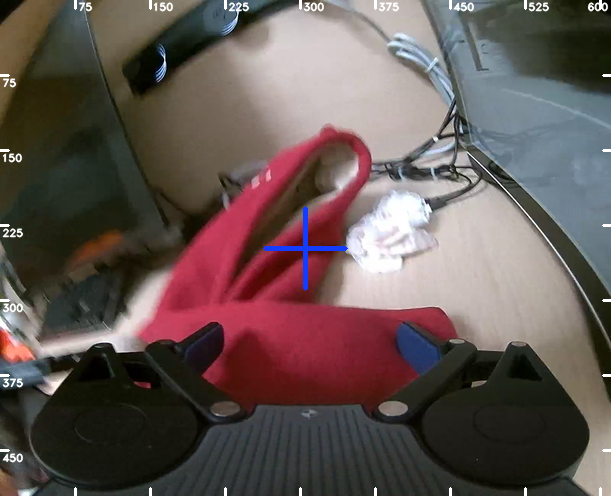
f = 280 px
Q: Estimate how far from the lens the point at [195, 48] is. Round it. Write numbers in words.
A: Thirty-six centimetres
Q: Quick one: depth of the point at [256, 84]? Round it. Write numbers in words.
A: Forty-one centimetres
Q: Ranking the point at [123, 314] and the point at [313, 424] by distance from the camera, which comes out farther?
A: The point at [123, 314]
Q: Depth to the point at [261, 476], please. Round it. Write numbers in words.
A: Four centimetres
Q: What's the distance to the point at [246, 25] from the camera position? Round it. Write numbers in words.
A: Thirty-four centimetres
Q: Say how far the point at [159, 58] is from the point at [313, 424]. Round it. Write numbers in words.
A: Fifty-eight centimetres
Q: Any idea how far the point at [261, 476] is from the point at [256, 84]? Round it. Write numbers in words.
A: Fifty-one centimetres
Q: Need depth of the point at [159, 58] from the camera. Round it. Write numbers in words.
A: Thirty-six centimetres
